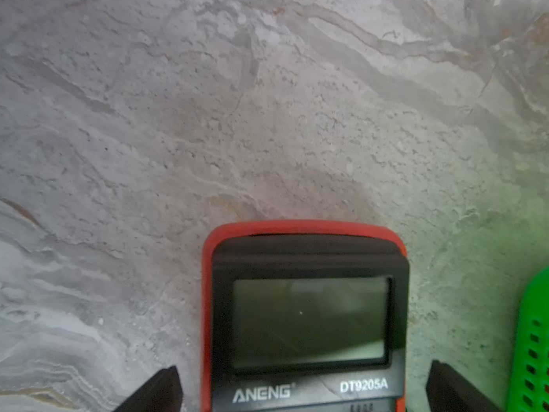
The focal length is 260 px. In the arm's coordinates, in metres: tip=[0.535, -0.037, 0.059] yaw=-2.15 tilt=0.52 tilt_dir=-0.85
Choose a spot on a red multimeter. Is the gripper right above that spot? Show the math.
Red multimeter: at (306, 324)
Where the gripper would land: (301, 366)
Gap right in the image ≈ 0.002 m
Gap up in the image ≈ 0.015 m
Image right, in the arm's axes = (cos(yaw), sin(yaw)) = (cos(-2.15), sin(-2.15)) = (-0.547, -0.837)
Image up, in the arm's axes = (-sin(yaw), cos(yaw)) = (0.837, -0.547)
Move = gap right * image right + gap up * image up = 0.002 * (-0.547, -0.837) + 0.015 * (0.837, -0.547) = (0.011, -0.010) m
New position = tip + move = (0.535, -0.037) + (0.011, -0.010) = (0.546, -0.047) m
Length of the move = sqrt(0.011^2 + (-0.010)^2) = 0.015 m
Lined up (within 0.02 m)? 0.015 < 0.02, so yes
